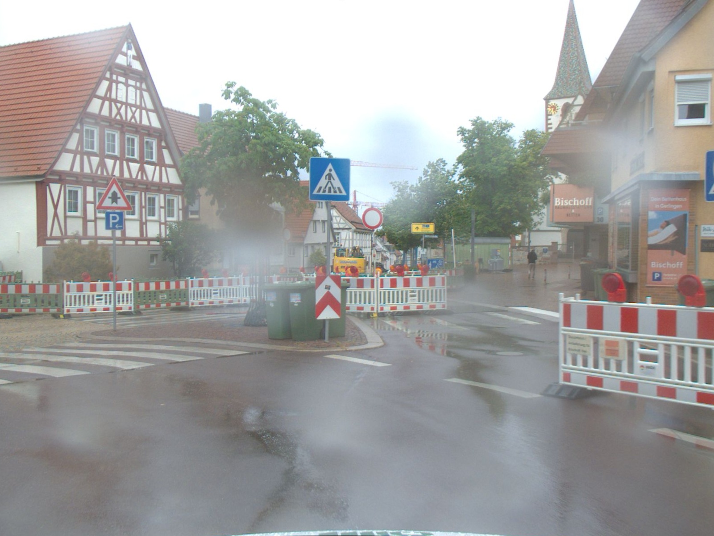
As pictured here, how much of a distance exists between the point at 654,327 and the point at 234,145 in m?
11.7

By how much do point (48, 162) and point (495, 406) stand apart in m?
27.0

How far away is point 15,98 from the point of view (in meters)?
33.8

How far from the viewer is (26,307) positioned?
2186 cm

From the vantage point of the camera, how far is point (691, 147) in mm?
18207

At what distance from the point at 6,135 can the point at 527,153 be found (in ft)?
131

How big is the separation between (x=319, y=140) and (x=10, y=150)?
20.4m

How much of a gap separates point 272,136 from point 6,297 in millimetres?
10909

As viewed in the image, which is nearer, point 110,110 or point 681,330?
point 681,330

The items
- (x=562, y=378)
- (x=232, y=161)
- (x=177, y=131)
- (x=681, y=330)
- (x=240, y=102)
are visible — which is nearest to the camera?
(x=681, y=330)

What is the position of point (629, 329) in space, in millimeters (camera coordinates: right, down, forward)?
(2840, 611, 7581)

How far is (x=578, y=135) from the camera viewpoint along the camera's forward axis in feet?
107

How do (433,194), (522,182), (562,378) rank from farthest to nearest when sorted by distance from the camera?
(522,182)
(433,194)
(562,378)

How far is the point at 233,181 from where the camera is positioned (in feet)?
58.0

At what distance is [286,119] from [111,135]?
1920 centimetres

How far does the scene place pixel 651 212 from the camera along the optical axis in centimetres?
1873

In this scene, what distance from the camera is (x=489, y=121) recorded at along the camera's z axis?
5927cm

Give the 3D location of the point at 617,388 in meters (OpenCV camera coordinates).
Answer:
(2.74, 1.21, 7.68)

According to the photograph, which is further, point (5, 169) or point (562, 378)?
point (5, 169)

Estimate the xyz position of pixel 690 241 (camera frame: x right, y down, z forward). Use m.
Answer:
(8.44, -0.63, 18.49)

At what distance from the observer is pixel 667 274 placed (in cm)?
1869

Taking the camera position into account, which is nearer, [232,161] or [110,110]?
[232,161]

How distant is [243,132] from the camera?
16662 millimetres
